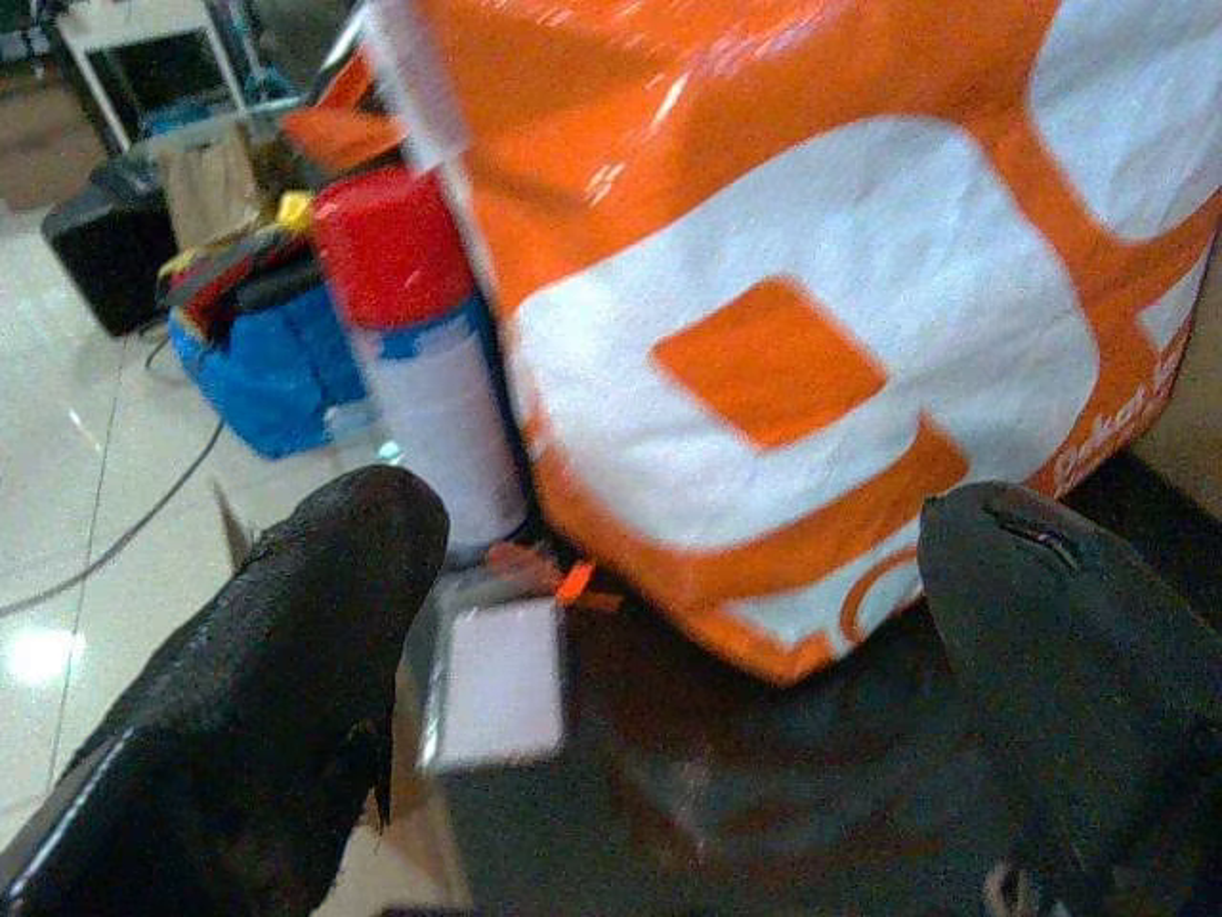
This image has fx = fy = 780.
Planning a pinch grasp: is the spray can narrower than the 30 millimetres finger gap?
No

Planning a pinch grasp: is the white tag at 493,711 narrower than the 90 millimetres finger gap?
Yes

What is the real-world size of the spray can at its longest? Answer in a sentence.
Measured along its longest side, the spray can is about 186 millimetres.

